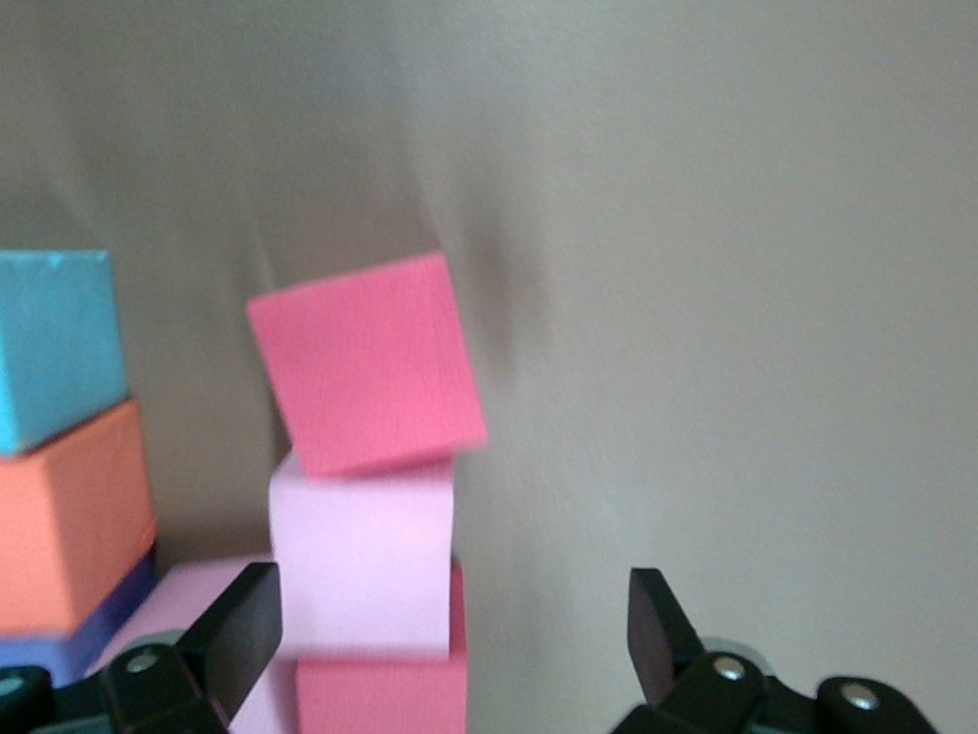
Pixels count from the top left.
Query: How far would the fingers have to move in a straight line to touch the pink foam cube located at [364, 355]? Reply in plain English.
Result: The distance from the fingertips to the pink foam cube located at [364, 355] is 7.3 cm.
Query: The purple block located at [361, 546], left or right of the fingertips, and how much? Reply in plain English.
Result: The side offset from the fingertips to the purple block located at [361, 546] works out to 3.1 cm left.
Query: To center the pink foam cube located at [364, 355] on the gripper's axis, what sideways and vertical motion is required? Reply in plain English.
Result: To center the pink foam cube located at [364, 355] on the tool axis, the gripper moves 2.7 cm left and 6.7 cm up.
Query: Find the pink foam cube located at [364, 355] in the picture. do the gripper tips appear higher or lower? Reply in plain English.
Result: The gripper tips are lower in the picture.
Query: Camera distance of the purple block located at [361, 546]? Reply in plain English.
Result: In this image, the depth of the purple block located at [361, 546] is roughly 18.6 cm.
